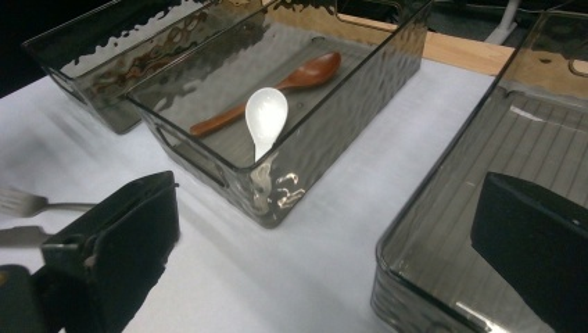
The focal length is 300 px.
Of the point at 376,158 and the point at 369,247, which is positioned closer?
the point at 369,247

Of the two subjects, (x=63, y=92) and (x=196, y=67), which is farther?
(x=63, y=92)

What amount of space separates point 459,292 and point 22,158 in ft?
1.442

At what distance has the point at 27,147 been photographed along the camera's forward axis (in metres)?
0.346

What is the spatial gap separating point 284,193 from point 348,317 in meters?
0.091

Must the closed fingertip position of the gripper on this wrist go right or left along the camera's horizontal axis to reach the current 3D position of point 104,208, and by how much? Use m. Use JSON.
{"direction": "left", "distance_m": 0.049}

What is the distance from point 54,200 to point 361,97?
301 millimetres

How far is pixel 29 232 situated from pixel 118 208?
0.928 ft

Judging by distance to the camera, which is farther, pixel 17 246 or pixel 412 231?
pixel 17 246

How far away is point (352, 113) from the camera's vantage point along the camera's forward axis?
9.88 inches

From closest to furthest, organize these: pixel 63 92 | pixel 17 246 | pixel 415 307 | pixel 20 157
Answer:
pixel 415 307 → pixel 17 246 → pixel 20 157 → pixel 63 92

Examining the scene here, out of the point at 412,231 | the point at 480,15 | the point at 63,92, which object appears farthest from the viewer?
the point at 480,15

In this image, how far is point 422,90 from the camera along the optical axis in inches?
12.24

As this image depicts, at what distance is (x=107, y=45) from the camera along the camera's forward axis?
41.8 centimetres

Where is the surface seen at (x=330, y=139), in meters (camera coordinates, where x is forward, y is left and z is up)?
(0.240, -0.030, 0.021)

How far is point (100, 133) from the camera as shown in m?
0.344

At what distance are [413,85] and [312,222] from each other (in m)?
0.191

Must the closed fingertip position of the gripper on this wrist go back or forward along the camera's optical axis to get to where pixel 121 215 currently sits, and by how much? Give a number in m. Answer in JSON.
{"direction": "back", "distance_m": 0.049}

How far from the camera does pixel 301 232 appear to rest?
0.749 feet

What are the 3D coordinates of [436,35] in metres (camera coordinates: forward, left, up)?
(0.400, -0.191, 0.174)

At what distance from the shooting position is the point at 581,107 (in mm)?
261

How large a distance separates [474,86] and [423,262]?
20.4 cm

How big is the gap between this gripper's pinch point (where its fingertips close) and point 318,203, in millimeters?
133

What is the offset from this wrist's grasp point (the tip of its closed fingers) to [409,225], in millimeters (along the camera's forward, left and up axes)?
(55, -56, -27)

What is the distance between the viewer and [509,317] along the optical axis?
0.173 metres

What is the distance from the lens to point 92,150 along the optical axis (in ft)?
1.071

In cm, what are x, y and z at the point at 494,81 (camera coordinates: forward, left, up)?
(19.3, -13.0, 5.5)
